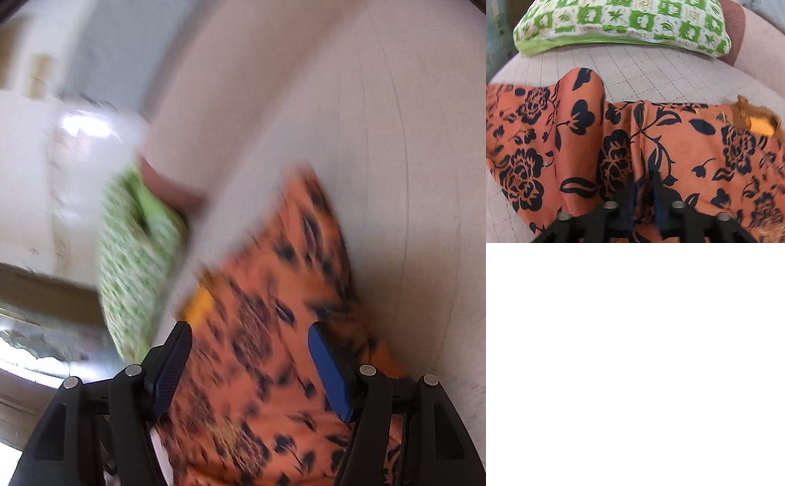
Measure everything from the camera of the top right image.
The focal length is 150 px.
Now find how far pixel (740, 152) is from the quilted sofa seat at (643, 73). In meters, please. 0.202 m
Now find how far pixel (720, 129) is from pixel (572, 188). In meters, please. 0.159 m
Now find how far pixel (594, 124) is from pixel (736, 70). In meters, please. 0.443 m
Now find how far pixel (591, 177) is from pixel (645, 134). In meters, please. 0.058 m
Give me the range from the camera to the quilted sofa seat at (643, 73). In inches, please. 10.2 in
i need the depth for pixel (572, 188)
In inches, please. 3.8 in
